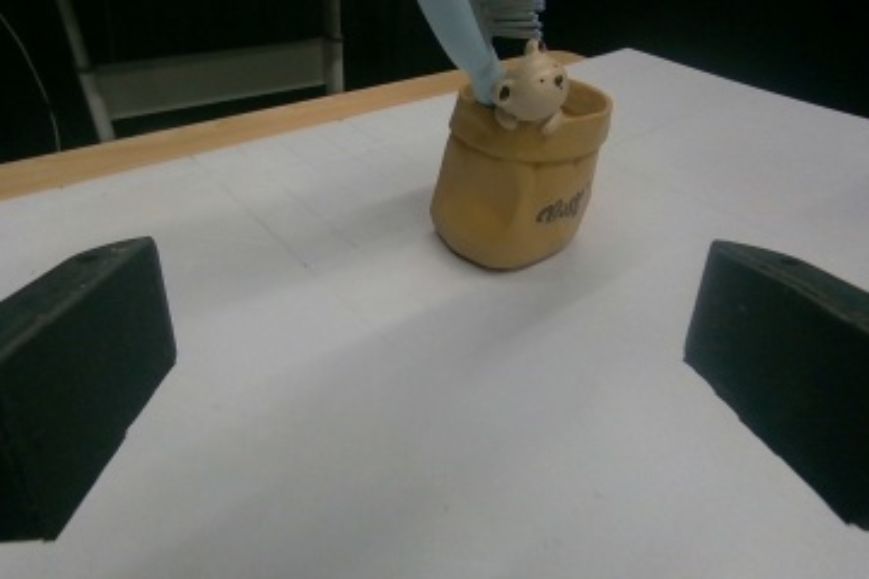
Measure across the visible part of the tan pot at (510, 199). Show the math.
Physical size ≈ 7.5 cm
Opposite edges: (445, 152), (590, 189)
Size in the image = √((590 - 445)² + (189 - 152)²) = 150 px
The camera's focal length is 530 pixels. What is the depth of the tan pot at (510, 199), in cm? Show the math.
Distance = focal length × physical size / size in the image = 530 × 7.5 / 150 = 26.5 cm
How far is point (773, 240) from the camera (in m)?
0.308
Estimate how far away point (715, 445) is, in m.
0.192
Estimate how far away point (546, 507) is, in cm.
17.0
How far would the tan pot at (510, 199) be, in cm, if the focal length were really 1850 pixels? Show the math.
Distance = focal length × physical size / size in the image = 1850 × 7.5 / 150 = 92.5 cm
